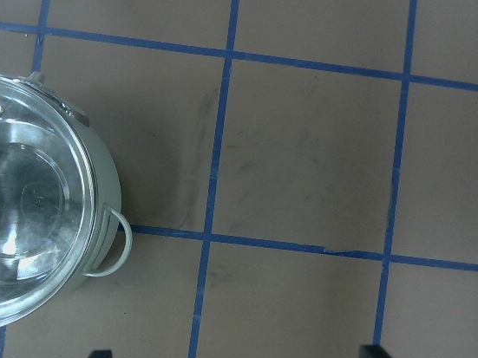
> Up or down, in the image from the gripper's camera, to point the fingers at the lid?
Up
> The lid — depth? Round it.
Approx. 18 inches
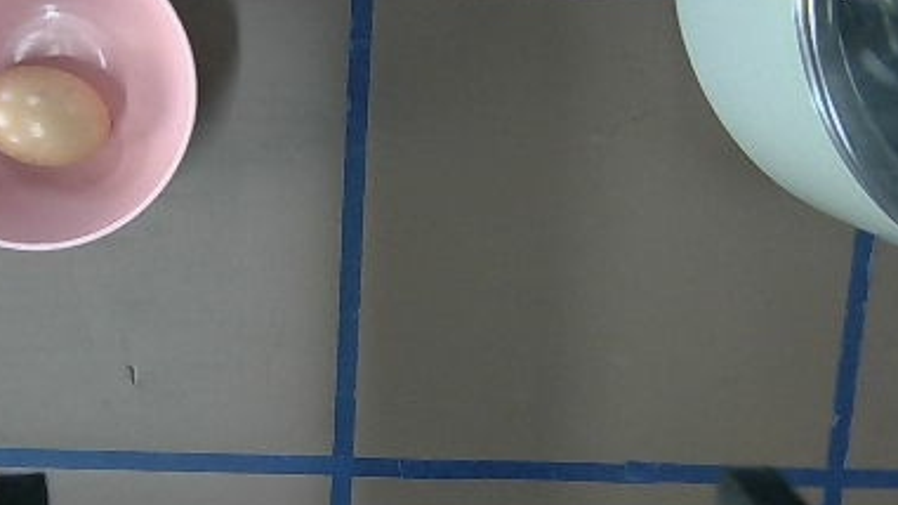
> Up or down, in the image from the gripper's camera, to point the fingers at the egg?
Up
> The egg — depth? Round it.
Approx. 18 inches
